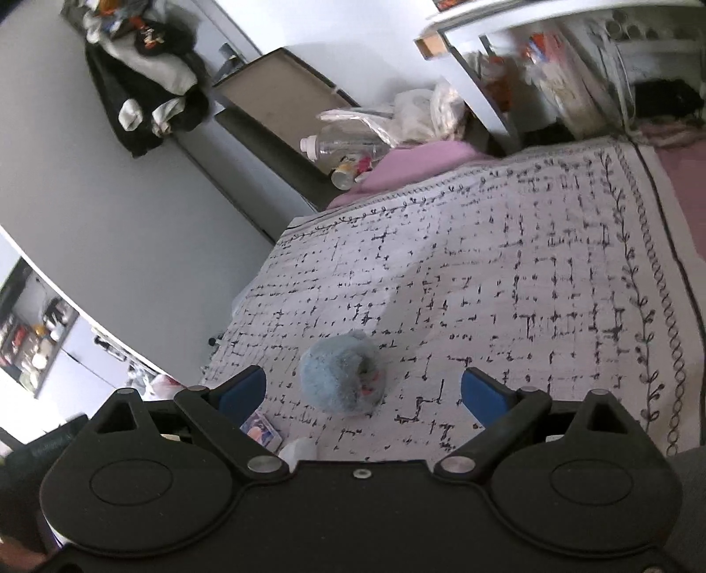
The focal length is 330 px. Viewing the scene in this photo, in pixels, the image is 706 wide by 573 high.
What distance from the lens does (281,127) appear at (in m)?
0.76

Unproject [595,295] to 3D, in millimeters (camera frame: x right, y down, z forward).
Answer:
(210, 4, 245)

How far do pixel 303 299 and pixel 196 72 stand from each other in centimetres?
109.5

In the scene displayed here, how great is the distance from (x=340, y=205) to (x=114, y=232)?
43.71 inches

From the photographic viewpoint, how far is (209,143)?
1294mm

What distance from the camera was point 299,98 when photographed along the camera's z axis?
33.34 inches

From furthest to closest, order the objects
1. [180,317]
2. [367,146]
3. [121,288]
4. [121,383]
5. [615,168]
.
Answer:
[121,383] → [180,317] → [121,288] → [367,146] → [615,168]

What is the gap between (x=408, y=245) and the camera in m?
0.46

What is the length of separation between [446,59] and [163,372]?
62.08 inches

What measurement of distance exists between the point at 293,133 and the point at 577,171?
683 mm

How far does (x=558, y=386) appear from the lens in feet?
0.72

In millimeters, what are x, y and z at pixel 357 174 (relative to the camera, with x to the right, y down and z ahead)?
(-13, -293, 796)

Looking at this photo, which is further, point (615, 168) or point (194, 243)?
point (194, 243)

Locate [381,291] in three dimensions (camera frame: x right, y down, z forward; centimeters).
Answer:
(2.5, 0.0, 43.2)

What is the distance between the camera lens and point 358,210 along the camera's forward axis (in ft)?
1.92

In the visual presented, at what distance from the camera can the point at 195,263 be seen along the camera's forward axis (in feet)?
4.70

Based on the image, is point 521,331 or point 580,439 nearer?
point 580,439

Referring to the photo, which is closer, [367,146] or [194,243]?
[367,146]

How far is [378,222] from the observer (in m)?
0.53

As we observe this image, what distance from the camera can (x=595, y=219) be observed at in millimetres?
284

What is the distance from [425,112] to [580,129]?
0.37 metres

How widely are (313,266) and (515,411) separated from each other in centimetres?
52.2

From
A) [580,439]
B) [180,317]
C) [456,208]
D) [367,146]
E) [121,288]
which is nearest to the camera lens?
[580,439]
